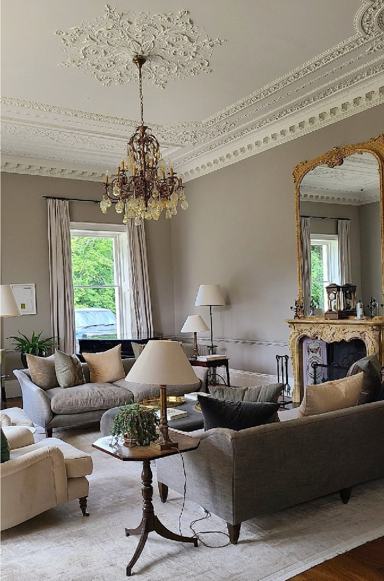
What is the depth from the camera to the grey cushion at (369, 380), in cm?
388.3
